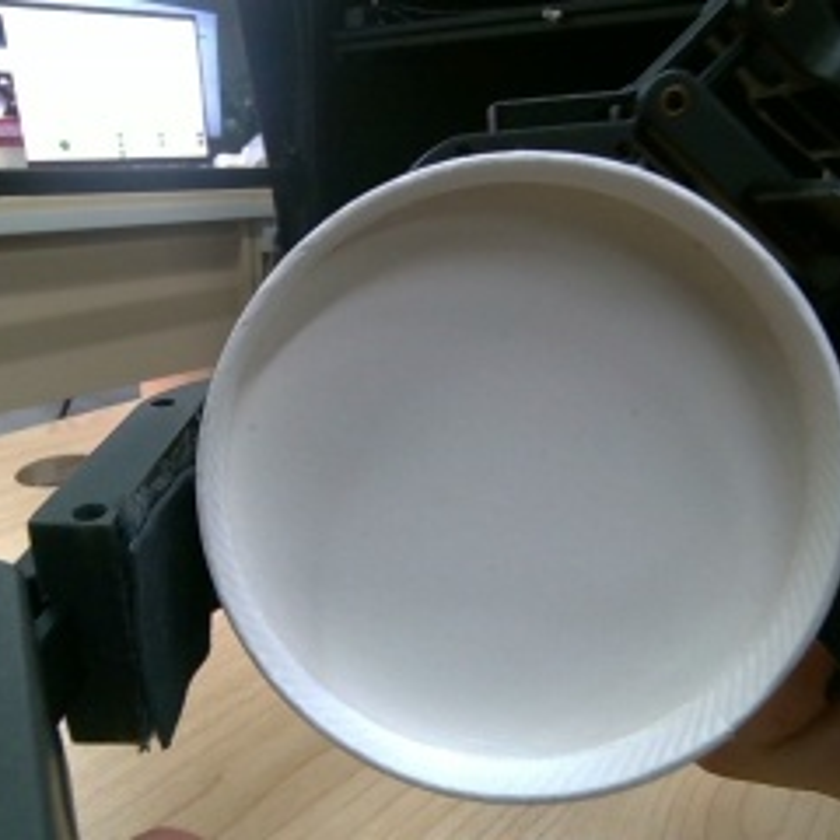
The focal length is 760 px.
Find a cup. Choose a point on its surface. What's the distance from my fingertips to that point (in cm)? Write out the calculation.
Where the fingertips would meet: pixel (485, 463), depth ~ 11.2 cm
Cup: pixel (526, 474), depth ~ 8.6 cm
Forward = object depth - fingertip depth = 8.6 - 11.2 = -2.6 cm
Right of the fingertips ~ 0.2 cm
Down from the fingertips ~ 0.0 cm
Straight-line distance = sqrt(forward**2 + right**2 + down**2) = sqrt((-2.6)**2 + 0.2**2 + 0.0**2) = 2.6 cm
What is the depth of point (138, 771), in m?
0.23
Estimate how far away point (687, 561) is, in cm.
8.2
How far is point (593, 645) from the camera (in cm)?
8.2
